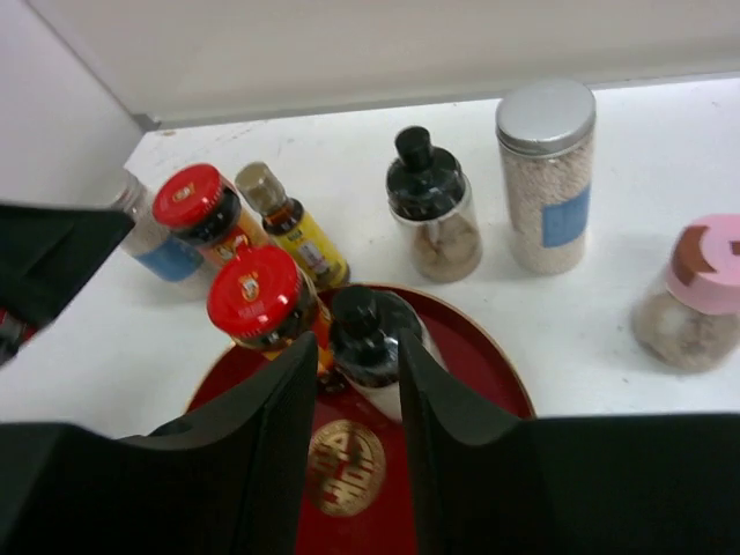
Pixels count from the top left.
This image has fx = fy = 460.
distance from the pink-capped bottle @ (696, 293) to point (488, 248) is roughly 18.5 centimeters
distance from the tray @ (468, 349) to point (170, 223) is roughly 26.3 centimeters
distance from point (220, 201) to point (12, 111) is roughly 47.9 centimeters
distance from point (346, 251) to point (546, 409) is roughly 24.0 centimeters
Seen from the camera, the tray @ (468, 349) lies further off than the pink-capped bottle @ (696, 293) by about 12.1 centimeters.
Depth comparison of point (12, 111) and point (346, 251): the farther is point (12, 111).
